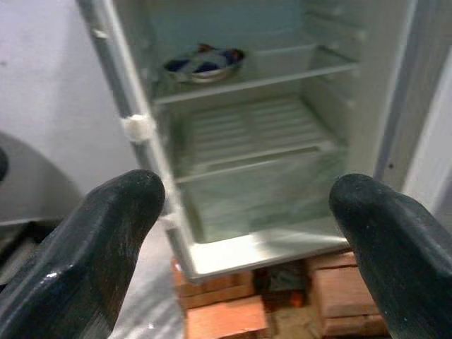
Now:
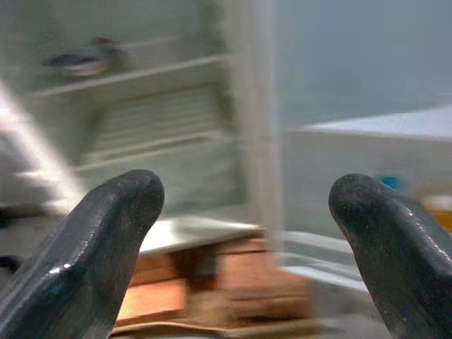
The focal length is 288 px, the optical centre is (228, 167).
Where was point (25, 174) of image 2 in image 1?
hidden
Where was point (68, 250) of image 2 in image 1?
on the gripper
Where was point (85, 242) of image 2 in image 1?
on the gripper
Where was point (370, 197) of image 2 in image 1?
on the gripper
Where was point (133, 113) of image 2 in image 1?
[218, 122]
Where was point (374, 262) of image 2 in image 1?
on the gripper
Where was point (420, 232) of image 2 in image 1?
on the gripper
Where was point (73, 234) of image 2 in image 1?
on the gripper
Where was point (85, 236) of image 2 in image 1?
on the gripper
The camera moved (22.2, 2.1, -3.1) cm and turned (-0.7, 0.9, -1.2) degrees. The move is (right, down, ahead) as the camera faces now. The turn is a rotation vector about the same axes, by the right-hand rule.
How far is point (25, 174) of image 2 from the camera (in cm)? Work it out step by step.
In image 1: hidden, so can't triangulate
Depth by eye ≈ 51.5 cm
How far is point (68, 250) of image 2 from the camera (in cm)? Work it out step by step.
In image 1: it moves with the camera, so can't triangulate
Depth by eye ≈ 5.8 cm
